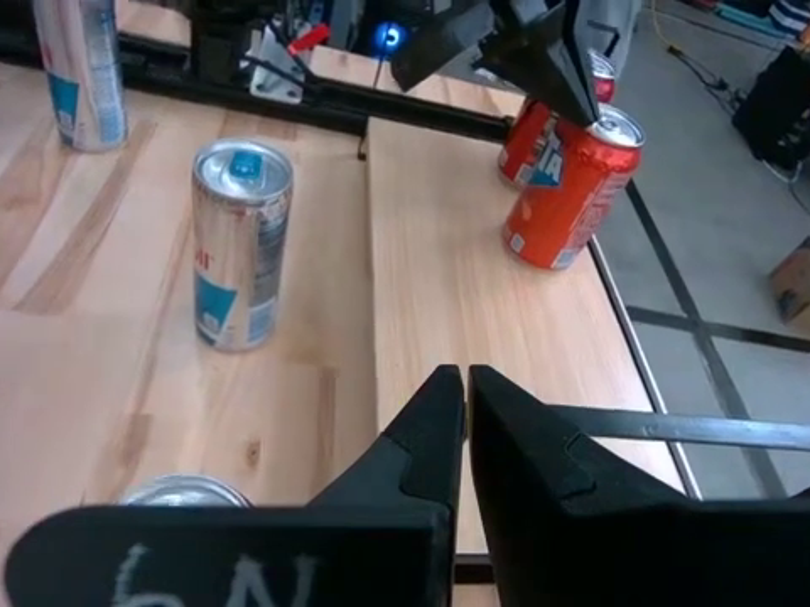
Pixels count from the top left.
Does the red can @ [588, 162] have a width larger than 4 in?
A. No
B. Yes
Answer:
A
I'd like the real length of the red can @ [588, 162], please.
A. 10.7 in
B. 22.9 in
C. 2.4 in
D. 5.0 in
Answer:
D
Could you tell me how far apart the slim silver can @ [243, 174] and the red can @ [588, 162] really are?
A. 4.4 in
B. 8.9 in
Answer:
B
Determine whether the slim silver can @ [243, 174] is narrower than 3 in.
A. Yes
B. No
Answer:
A
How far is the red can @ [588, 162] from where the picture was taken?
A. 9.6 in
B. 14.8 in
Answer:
B
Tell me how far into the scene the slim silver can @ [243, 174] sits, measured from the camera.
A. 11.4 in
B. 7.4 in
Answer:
A
